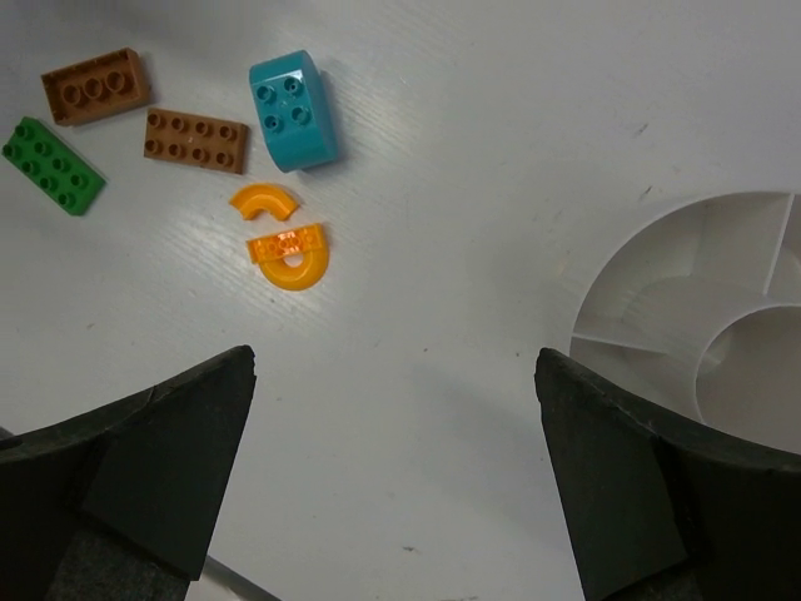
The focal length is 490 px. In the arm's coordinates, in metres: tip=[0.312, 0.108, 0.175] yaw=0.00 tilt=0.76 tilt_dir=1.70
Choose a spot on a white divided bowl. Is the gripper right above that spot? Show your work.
White divided bowl: at (651, 251)
Spot straight below the gripper: (437, 295)
Error right in the picture: about 0.119 m
Error up in the picture: about 0.030 m
Picture right, in the arm's axes = (cos(yaw), sin(yaw)) = (cos(0.00), sin(0.00)) = (1.000, 0.000)
Picture up, in the arm's axes = (-sin(yaw), cos(yaw)) = (0.000, 1.000)
Move = error right * picture right + error up * picture up = 0.119 * (1.000, 0.000) + 0.030 * (0.000, 1.000) = (0.119, 0.030) m
Target = tip + move = (0.312, 0.108) + (0.119, 0.030) = (0.431, 0.138) m
Length of the move = sqrt(0.119^2 + 0.030^2) = 0.123 m
Lined up (within 0.02 m)? 0.123 >= 0.02, so no
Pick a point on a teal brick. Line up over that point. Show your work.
Teal brick: at (292, 112)
Spot straight below the gripper: (437, 295)
Error right in the picture: about -0.077 m
Error up in the picture: about 0.105 m
Picture right, in the arm's axes = (cos(yaw), sin(yaw)) = (cos(0.00), sin(0.00)) = (1.000, 0.000)
Picture up, in the arm's axes = (-sin(yaw), cos(yaw)) = (0.000, 1.000)
Move = error right * picture right + error up * picture up = -0.077 * (1.000, 0.000) + 0.105 * (0.000, 1.000) = (-0.077, 0.105) m
Target = tip + move = (0.312, 0.108) + (-0.077, 0.105) = (0.235, 0.213) m
Length of the move = sqrt((-0.077)^2 + 0.105^2) = 0.130 m
Lined up before moving (within 0.02 m)? 0.130 >= 0.02, so no
